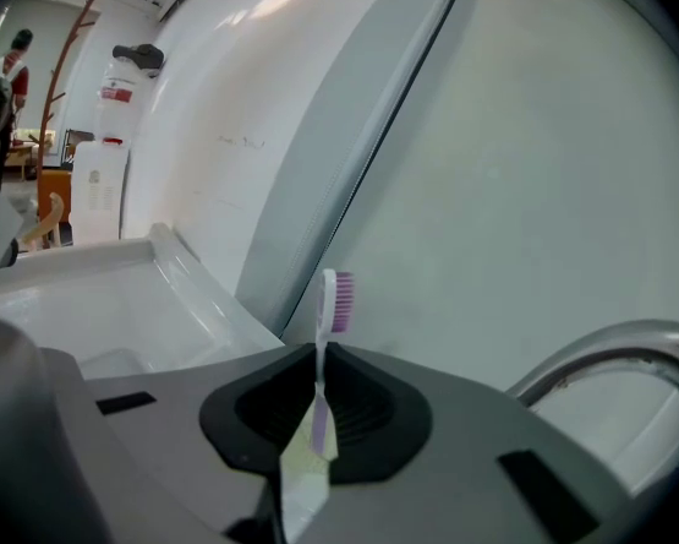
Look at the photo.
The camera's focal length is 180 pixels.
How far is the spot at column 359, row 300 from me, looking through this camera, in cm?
The camera is 34.0 cm from the spot at column 359, row 300.
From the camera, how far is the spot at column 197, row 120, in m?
The camera is 0.223 m from the spot at column 197, row 120.
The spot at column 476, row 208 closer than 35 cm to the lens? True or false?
true
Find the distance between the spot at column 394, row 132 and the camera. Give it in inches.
It's about 10.2 in away.
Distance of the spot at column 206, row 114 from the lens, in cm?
Close to 21.0 cm.
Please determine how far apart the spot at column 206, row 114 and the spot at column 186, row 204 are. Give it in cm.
Around 17.0 cm.
